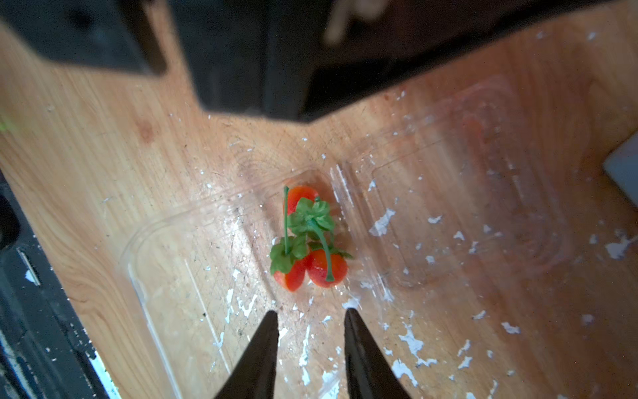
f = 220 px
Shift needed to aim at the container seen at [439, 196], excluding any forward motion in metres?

right by 0.079 m; up by 0.024 m

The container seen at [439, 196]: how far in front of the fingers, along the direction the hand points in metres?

0.066 m

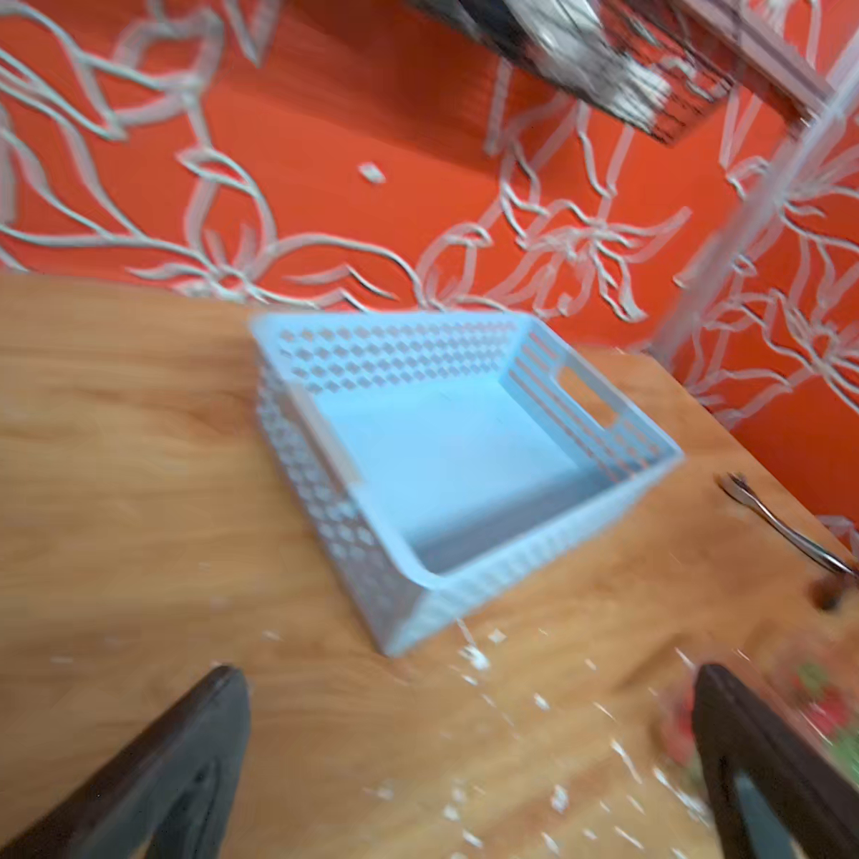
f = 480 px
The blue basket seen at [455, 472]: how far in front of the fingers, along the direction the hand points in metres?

0.276 m

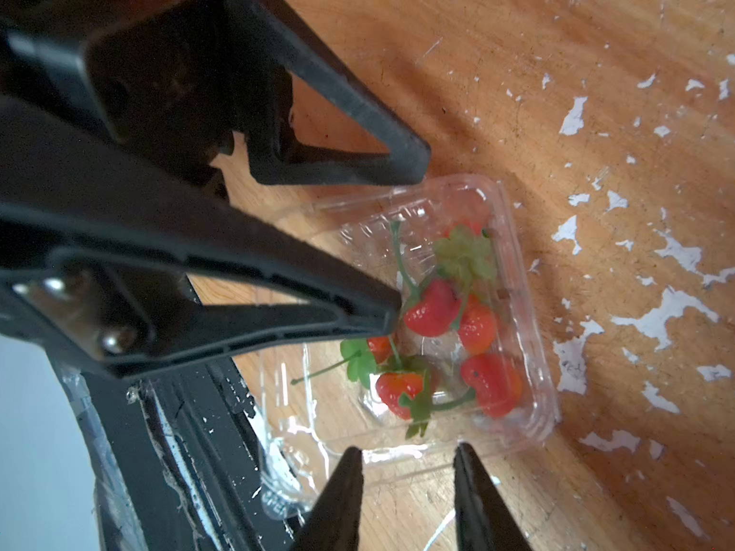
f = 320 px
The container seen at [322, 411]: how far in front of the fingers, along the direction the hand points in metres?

0.067 m

